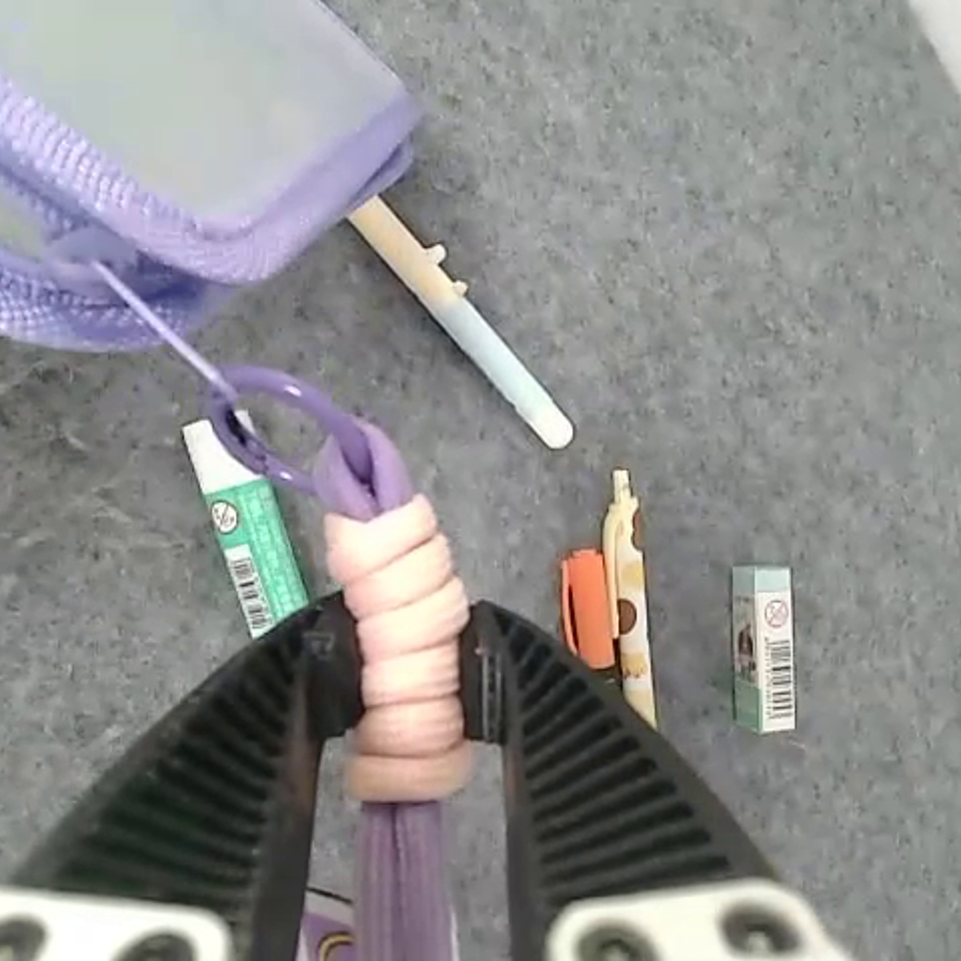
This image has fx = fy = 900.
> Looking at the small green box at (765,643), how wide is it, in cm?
Around 2 cm.
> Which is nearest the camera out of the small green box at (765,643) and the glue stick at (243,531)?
The glue stick.
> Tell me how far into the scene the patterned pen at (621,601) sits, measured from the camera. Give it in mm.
Around 315 mm.
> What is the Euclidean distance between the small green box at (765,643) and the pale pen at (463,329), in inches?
Around 6 in.
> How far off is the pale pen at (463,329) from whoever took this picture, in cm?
Around 29 cm.
